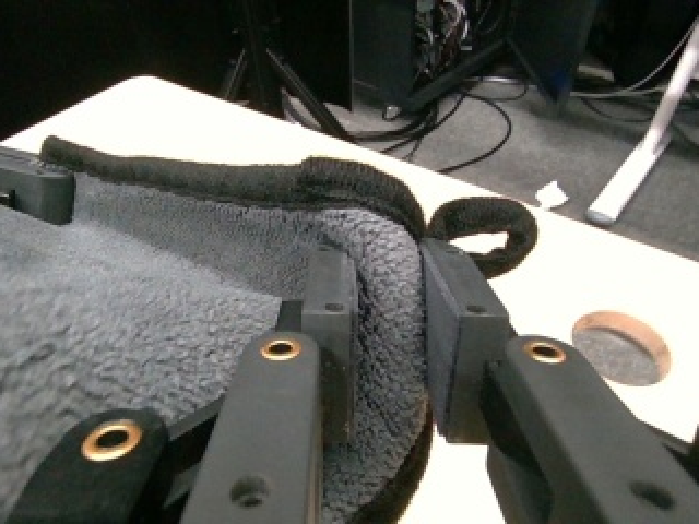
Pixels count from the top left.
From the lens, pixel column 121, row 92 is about 0.512 m away.
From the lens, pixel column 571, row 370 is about 0.066 m away.
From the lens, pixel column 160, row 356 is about 0.083 m away.
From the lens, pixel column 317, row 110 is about 1.384 m away.
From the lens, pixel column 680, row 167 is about 1.338 m away.
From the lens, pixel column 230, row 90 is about 1.414 m away.
